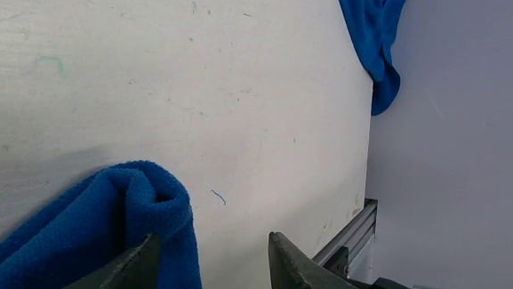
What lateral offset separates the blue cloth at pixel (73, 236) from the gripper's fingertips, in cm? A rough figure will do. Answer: Left 6 cm.
